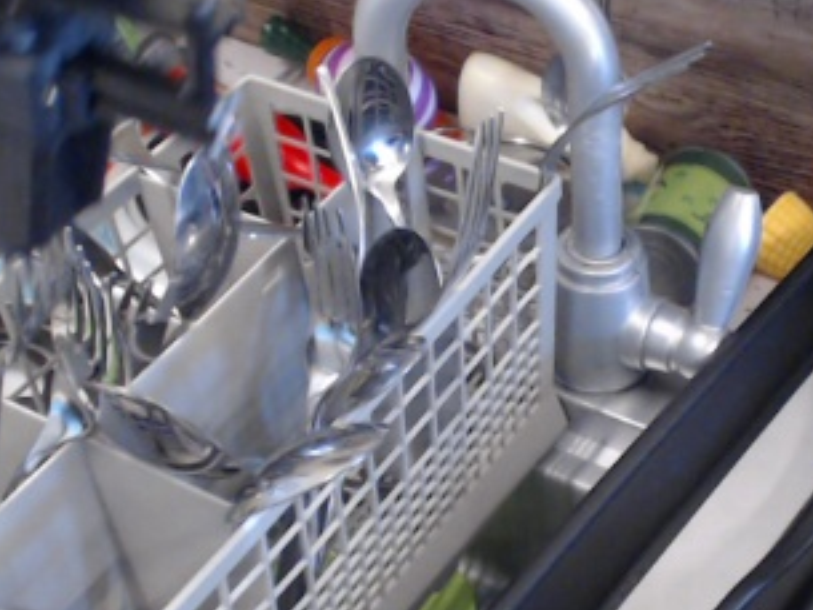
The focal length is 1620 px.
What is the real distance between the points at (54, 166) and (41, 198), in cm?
0.9
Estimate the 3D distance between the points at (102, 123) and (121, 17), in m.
0.045
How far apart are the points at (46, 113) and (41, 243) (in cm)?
3.4
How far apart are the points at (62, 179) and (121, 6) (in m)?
0.057
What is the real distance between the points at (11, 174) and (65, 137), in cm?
1.4
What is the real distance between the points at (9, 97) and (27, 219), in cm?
2.9
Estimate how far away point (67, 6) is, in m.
0.308
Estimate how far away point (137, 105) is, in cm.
32.1
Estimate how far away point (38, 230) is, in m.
0.341
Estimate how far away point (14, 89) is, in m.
0.318
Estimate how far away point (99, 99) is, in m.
0.324
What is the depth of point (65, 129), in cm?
32.8
